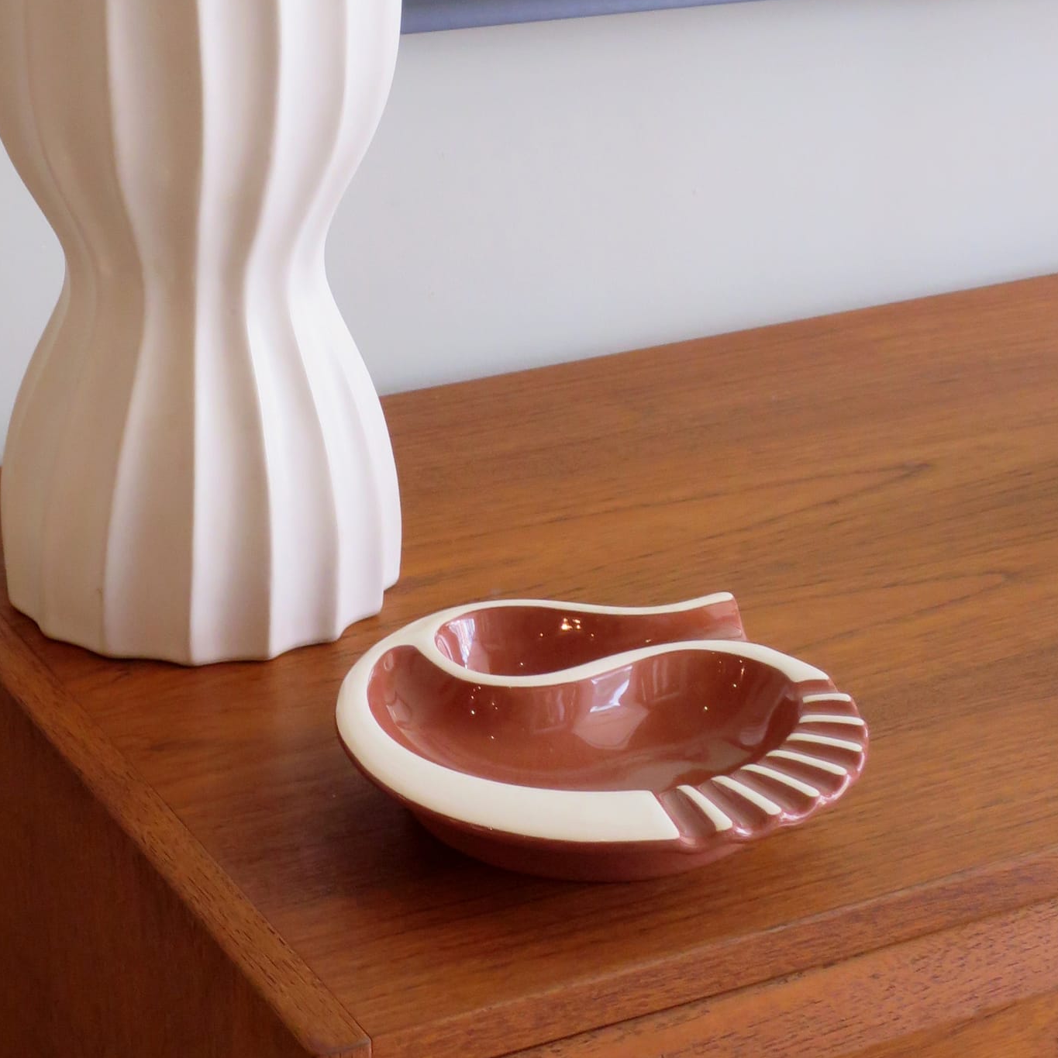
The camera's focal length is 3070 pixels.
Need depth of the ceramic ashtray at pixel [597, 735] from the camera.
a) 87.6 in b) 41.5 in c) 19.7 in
b
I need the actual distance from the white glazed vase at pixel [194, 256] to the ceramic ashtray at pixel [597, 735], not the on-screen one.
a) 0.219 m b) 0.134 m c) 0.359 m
a
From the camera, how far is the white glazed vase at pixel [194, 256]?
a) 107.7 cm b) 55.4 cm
a
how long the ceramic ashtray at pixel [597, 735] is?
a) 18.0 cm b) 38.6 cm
a
